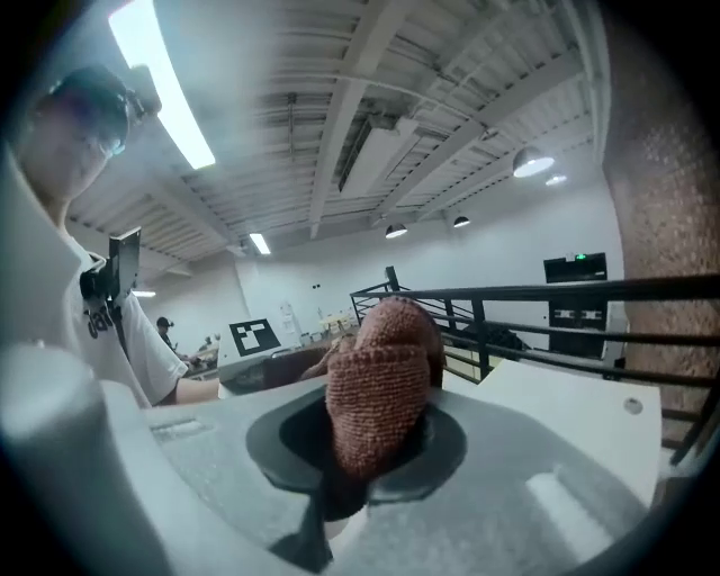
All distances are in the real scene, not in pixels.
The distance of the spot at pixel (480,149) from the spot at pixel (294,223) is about 4.302 metres.
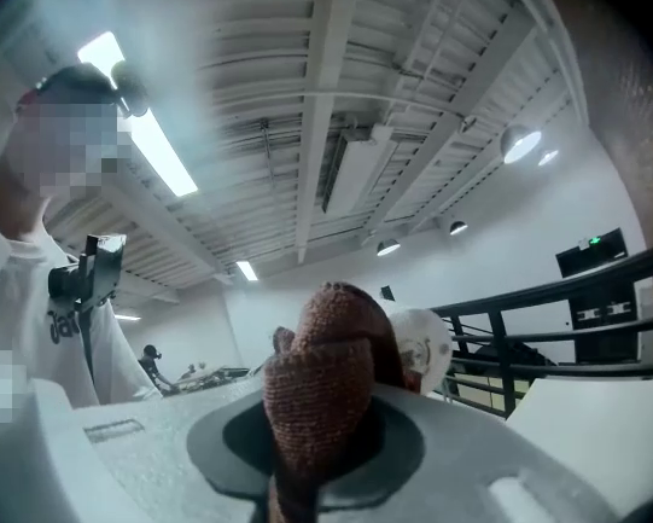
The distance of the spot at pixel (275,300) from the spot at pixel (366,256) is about 2.745 metres.
